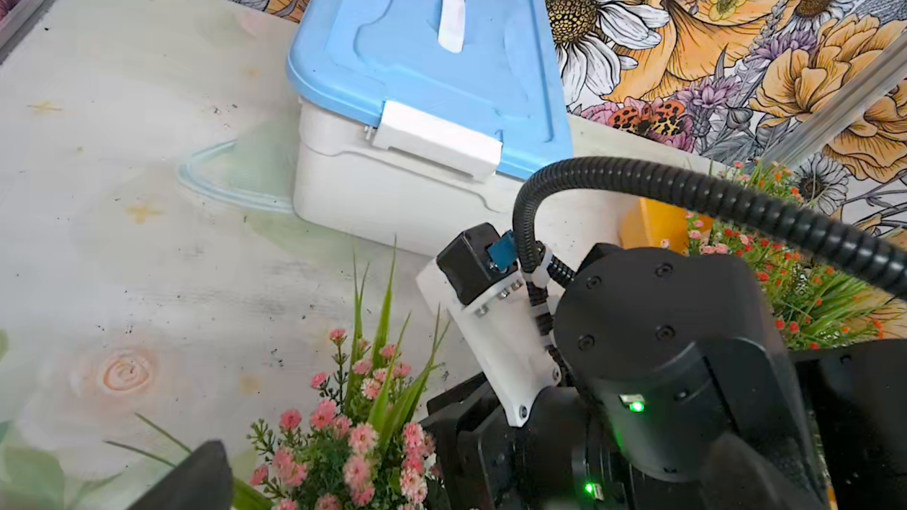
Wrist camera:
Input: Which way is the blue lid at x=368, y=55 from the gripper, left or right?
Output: Left.
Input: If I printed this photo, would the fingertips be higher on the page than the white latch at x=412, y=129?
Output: Nope.
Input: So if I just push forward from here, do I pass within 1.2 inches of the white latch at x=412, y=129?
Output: Nope.
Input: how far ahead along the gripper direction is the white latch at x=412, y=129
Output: 11 inches.
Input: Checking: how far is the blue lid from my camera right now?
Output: 15 inches.
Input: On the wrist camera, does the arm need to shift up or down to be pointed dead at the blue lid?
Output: Up.
